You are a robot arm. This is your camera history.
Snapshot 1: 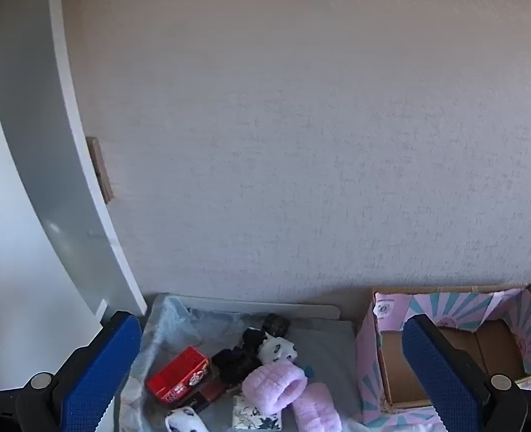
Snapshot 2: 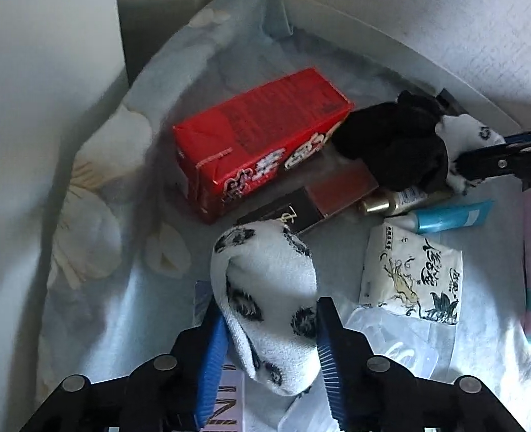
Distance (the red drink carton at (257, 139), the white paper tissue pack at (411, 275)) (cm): 11
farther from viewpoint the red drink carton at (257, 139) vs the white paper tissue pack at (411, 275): white paper tissue pack
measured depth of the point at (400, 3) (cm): 18
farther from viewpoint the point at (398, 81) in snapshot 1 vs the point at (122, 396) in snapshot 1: point at (122, 396) in snapshot 1
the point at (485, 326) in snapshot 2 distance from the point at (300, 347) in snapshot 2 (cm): 17
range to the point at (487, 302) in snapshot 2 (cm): 19
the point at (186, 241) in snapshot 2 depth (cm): 16
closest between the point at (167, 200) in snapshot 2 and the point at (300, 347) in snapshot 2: point at (300, 347) in snapshot 2
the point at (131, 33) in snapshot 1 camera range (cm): 26
